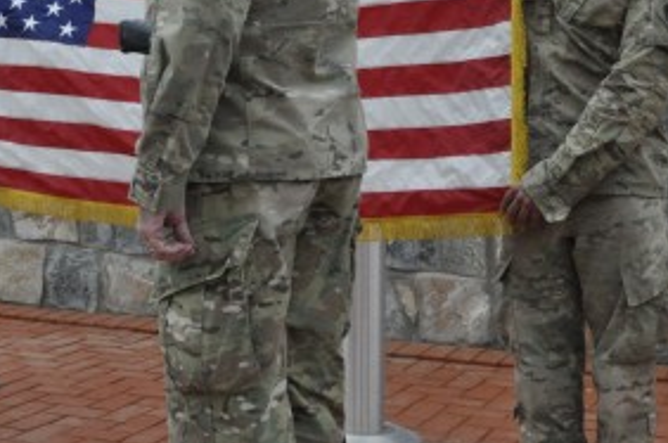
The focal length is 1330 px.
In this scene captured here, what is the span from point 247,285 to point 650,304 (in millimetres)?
1177

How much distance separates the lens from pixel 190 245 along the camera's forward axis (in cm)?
226

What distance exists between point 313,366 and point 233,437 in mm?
283

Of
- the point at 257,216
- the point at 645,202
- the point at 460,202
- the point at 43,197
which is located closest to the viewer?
the point at 257,216

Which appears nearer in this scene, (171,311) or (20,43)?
(171,311)

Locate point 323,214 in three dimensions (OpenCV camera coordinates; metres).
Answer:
(-0.02, -0.01, 2.51)

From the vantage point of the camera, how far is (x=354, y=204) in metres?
2.57

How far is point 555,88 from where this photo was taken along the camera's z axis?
10.6 ft

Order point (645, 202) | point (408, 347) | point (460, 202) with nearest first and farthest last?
1. point (645, 202)
2. point (460, 202)
3. point (408, 347)

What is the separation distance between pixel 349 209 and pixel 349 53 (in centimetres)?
30

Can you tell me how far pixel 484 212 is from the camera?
3.87 metres

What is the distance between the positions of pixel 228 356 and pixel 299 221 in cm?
27

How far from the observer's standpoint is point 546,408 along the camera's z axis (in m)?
3.26

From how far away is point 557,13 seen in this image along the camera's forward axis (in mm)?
3218

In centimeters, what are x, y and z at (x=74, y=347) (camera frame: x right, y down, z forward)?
(-109, 52, 559)

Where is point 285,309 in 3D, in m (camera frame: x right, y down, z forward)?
(-0.09, 0.16, 2.39)

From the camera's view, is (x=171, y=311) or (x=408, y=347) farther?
(x=408, y=347)

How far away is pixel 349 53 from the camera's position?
97.8 inches

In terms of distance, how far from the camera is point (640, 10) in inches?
119

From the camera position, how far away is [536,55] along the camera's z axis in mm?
3299

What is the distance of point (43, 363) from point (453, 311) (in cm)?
166

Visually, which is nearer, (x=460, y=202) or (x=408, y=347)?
(x=460, y=202)

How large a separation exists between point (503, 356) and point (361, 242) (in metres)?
1.50
